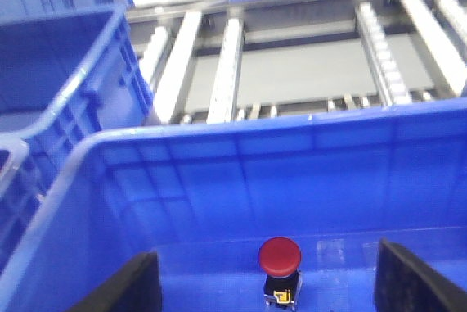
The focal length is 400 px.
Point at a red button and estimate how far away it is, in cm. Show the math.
Position in the image: (280, 255)
Endpoints: (265, 271), (294, 242)
Apparent size = √((294 − 265)² + (271 − 242)²) = 41 px
Real size ≈ 3.7 cm
Depth = focal length × real size / apparent size = 400 × 3.7 / 41 = 36.1 cm
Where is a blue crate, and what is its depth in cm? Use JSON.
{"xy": [71, 81], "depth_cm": 46.2}
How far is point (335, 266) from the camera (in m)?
0.43
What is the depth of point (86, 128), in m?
0.48
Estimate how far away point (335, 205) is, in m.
0.42
